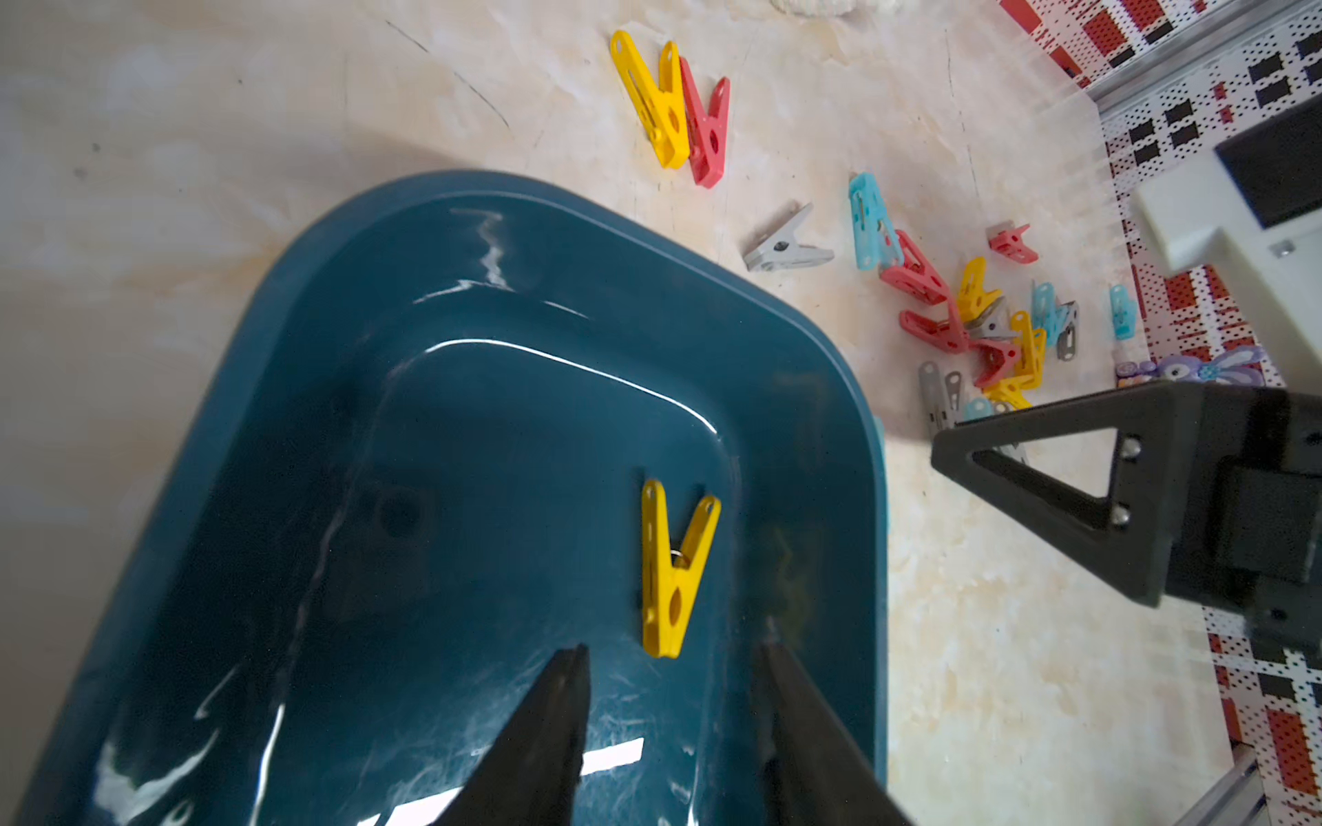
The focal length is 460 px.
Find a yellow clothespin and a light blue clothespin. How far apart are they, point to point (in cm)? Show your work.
Yellow clothespin: pixel (658, 104), depth ≈ 20.0 cm
Light blue clothespin: pixel (874, 233), depth ≈ 26.8 cm
Gap in the image plane ≈ 12.6 cm
Depth gap = 26.8 − 20.0 = 6.8 cm
Distance = √(gap in the image plane² + depth gap²) = √(12.6² + 6.8²) = 14.3 cm
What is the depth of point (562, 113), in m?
0.19
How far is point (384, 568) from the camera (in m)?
0.13
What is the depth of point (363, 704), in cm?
12.3
